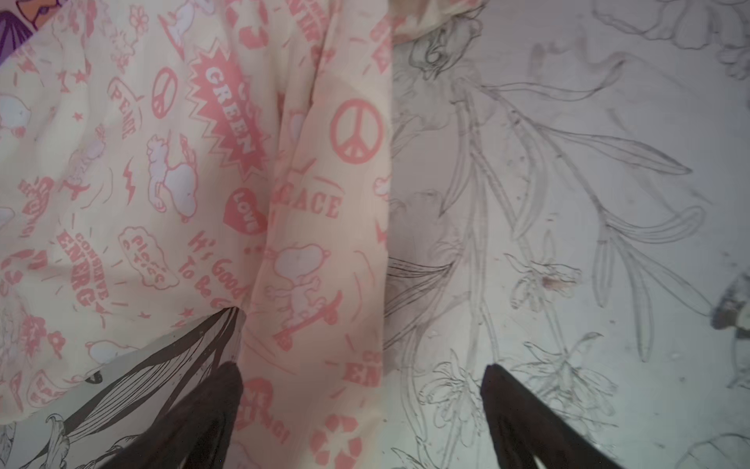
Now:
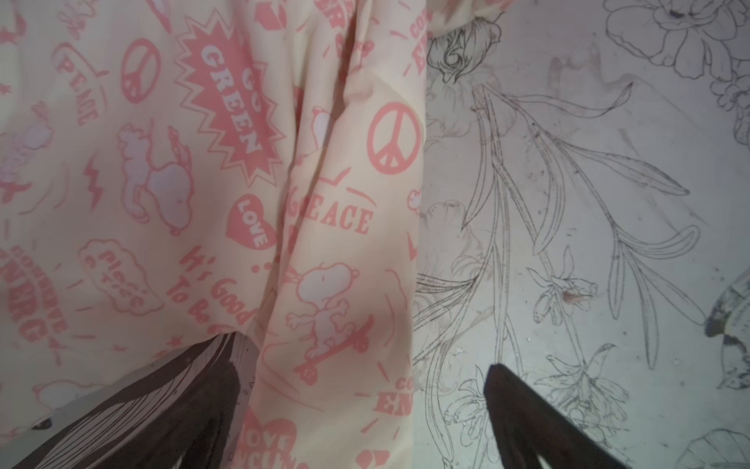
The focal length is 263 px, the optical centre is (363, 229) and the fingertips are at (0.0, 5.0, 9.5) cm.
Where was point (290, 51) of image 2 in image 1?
[273, 64]
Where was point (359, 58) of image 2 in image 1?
[323, 64]
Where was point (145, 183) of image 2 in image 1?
[163, 181]
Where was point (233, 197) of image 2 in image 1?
[230, 190]
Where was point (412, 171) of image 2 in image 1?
[377, 160]
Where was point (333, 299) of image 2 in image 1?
[307, 276]
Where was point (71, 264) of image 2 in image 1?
[114, 247]
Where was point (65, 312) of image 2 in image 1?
[108, 285]
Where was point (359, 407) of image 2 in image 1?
[328, 374]
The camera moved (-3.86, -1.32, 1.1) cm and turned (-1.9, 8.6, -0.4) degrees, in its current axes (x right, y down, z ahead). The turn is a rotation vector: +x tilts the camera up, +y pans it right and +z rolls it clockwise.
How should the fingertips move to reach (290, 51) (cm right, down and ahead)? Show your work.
Same point in image 1: (273, 64)
Lens distortion: small
With the camera's turn undone = (273, 64) rotated by (1.9, -8.6, 0.4) degrees = (225, 39)
Disparity in x = 225 − 290 = -65 px
Pixels from centre = 225 − 363 = -138 px
Depth = (focal length × move right − pixels from centre × move ahead) ÷ disparity = (263 × (-3.86) − (-138) × 1.1) ÷ (-65) = (-1015.18 − (-151.8)) ÷ (-65) = -863.38 ÷ (-65) = 13.3 cm
Right of the camera ≈ -3.7 cm
Down from the camera ≈ -8.4 cm
Offset = (right, down, depth) − fingertips = (-3.7, -8.4, 13.3) − (0.0, 5.0, 9.5) = (-3.7, -13.4, 3.8) cm
Between the fingers? no
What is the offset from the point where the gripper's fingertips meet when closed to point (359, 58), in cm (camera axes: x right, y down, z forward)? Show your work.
Same point in image 1: (323, 64)
Lens distortion: small
With the camera's turn undone = (323, 64) rotated by (1.9, -8.6, 0.4) degrees = (281, 45)
Disparity in x = 281 − 359 = -78 px
Pixels from centre = 281 − 363 = -82 px
Depth = (focal length × move right − pixels from centre × move ahead) ÷ disparity = (263 × (-3.86) − (-82) × 1.1) ÷ (-78) = (-1015.18 − (-90.2)) ÷ (-78) = -924.98 ÷ (-78) = 11.9 cm
Right of the camera ≈ -0.2 cm
Down from the camera ≈ -7.3 cm
Offset = (right, down, depth) − fingertips = (-0.2, -7.3, 11.9) − (0.0, 5.0, 9.5) = (-0.2, -12.3, 2.4) cm
Between the fingers? no
